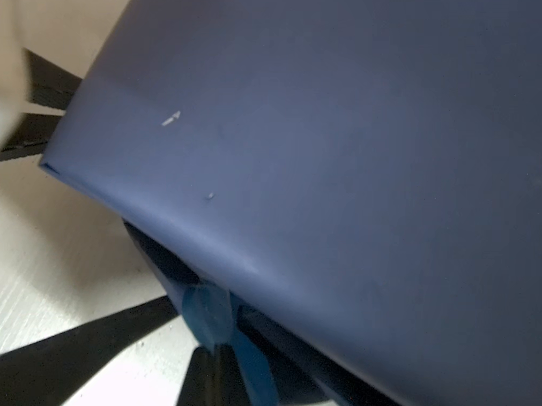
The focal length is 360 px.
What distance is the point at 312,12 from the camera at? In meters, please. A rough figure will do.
approx. 0.09 m
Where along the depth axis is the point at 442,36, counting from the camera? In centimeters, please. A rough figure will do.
approx. 9 cm
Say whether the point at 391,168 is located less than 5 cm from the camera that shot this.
no
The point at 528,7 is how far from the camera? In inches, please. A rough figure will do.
approx. 4 in
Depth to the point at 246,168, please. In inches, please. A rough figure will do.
approx. 3 in
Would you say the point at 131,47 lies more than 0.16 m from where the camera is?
no
